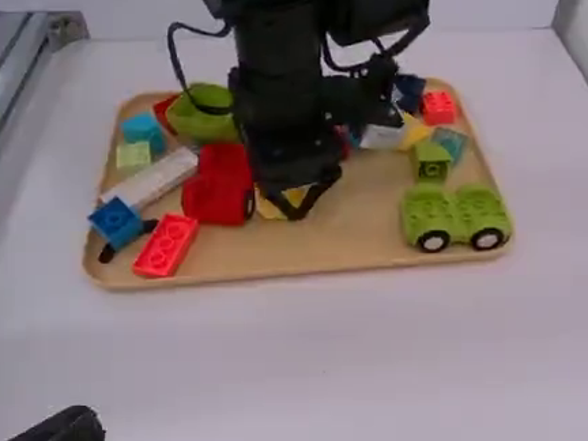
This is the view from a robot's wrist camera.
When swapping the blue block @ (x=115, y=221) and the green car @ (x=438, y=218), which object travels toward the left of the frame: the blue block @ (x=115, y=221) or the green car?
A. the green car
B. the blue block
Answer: A.
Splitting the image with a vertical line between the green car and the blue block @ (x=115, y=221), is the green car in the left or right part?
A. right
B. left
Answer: A.
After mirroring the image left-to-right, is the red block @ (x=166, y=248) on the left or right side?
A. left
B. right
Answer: B.
